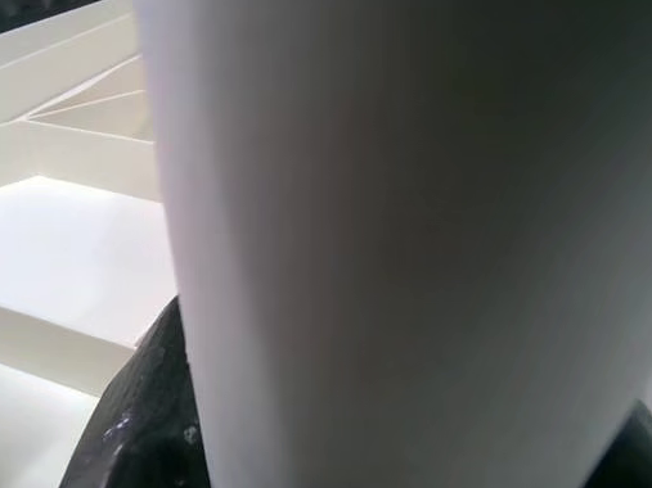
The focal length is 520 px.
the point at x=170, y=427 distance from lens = 60 mm
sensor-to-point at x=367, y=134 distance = 47 mm
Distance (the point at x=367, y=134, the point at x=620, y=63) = 22 mm
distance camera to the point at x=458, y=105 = 45 mm
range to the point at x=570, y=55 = 44 mm
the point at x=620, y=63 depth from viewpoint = 45 mm
